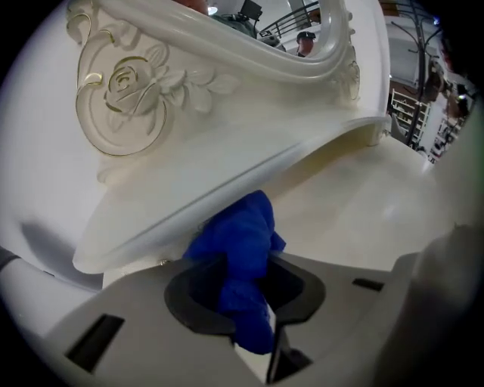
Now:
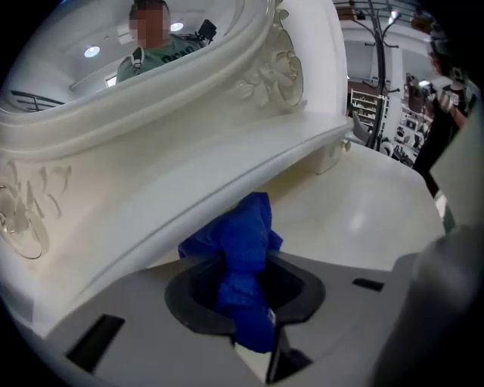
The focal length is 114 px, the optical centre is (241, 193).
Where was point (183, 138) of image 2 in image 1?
[308, 100]
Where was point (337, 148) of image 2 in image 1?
[380, 133]
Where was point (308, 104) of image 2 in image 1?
[360, 100]
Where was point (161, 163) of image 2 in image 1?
[299, 109]
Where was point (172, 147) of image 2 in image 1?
[304, 103]
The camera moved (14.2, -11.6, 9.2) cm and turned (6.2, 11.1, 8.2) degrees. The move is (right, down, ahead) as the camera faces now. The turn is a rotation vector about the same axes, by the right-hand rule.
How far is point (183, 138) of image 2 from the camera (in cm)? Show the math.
Match in image 1: (308, 100)
Lens distortion: too large to triangulate
Depth by eye ≈ 12.1 cm
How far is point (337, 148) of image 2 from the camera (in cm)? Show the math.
Match in image 1: (380, 133)
Lens distortion: too large to triangulate
Depth by eye ≈ 17.4 cm
